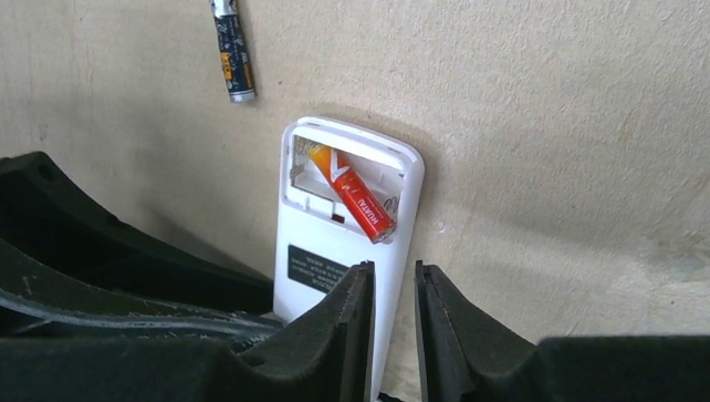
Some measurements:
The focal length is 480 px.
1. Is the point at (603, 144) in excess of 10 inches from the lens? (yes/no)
no
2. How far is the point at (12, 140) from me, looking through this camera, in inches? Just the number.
11.8
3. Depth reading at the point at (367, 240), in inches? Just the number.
7.0
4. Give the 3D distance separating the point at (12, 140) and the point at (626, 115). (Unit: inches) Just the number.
12.8
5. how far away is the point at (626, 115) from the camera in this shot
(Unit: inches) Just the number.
5.3
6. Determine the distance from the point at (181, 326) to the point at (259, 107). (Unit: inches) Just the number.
3.5
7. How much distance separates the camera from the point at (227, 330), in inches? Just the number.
7.7
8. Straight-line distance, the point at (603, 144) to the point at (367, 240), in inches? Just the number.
3.4
